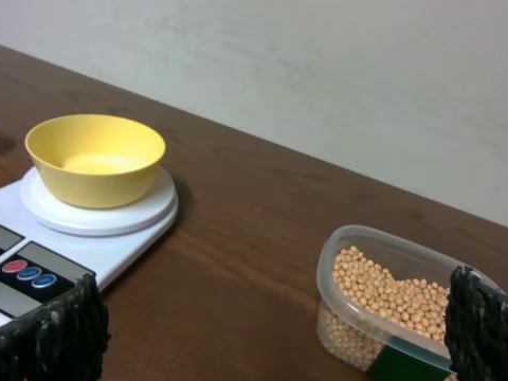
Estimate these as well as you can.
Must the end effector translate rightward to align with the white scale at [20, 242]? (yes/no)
No
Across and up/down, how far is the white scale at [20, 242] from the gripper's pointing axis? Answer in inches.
Left by 8.1in; down by 3.4in
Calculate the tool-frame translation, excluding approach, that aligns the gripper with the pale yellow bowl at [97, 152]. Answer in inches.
Left by 7.1in; down by 1.7in
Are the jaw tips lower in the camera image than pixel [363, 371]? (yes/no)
No
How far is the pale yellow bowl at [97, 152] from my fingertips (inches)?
12.8in
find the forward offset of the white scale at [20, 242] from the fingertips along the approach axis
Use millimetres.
163mm
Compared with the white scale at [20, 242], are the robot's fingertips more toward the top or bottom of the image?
Bottom
